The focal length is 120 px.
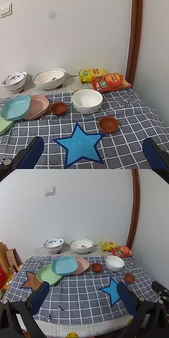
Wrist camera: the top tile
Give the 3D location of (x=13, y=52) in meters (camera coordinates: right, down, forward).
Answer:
(-0.466, -0.227, 0.637)

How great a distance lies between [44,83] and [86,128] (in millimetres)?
318

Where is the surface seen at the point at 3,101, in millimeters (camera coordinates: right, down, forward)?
(-443, 70, 517)

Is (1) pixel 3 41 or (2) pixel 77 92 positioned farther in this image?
(1) pixel 3 41

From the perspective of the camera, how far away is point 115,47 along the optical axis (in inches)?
28.89

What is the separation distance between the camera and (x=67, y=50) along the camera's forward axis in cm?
70.3

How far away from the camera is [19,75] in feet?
2.27

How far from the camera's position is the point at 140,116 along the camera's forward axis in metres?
0.42

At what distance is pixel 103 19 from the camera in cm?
63.5

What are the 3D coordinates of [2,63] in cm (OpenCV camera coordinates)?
(-56.2, -17.3, 64.9)

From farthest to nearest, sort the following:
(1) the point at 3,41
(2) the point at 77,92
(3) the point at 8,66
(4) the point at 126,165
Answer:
(3) the point at 8,66 → (1) the point at 3,41 → (2) the point at 77,92 → (4) the point at 126,165

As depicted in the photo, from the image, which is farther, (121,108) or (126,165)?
(121,108)

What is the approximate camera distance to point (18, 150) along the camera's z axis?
29.9 centimetres

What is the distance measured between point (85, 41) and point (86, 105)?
416 mm

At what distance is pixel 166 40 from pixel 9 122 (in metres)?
0.80

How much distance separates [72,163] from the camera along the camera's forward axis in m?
0.27

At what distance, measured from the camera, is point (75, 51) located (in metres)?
0.71

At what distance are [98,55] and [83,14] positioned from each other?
0.29 metres

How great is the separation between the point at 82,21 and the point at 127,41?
1.069ft

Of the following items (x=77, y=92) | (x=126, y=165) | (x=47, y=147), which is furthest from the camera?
(x=77, y=92)

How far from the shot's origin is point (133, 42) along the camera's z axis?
2.252 feet

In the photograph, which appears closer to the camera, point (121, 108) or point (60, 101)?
point (121, 108)

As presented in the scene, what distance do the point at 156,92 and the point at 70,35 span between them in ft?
1.95
